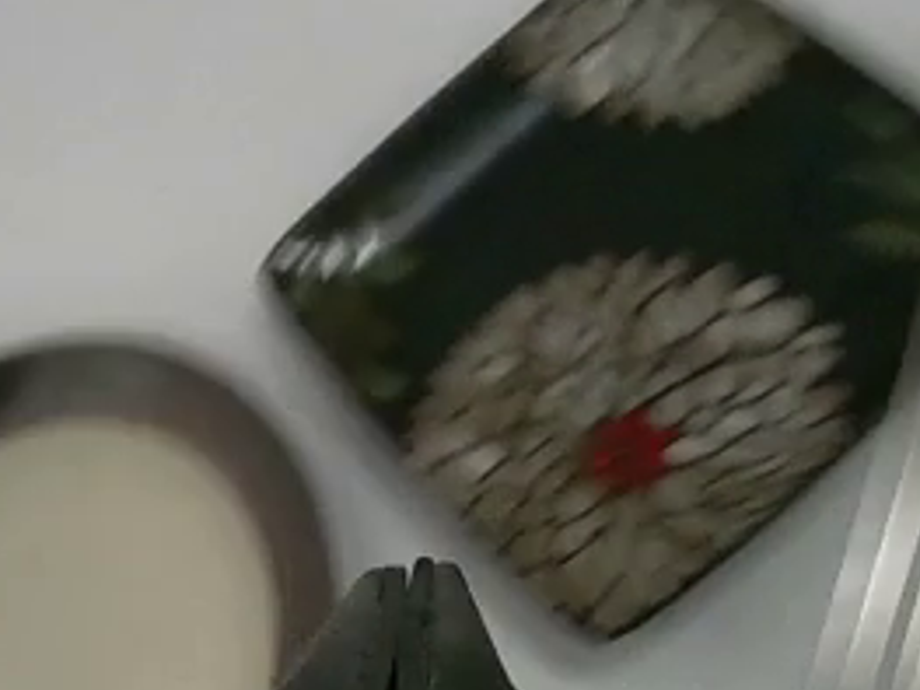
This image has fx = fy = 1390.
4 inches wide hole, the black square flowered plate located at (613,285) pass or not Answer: no
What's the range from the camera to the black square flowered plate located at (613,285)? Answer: ~451 millimeters
